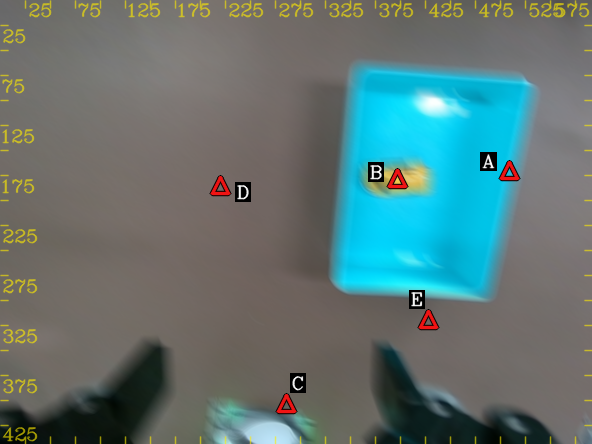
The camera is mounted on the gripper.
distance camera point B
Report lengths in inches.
22.5
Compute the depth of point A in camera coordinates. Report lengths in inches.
19.9
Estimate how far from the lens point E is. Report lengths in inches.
26.5
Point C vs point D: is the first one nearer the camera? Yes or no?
No.
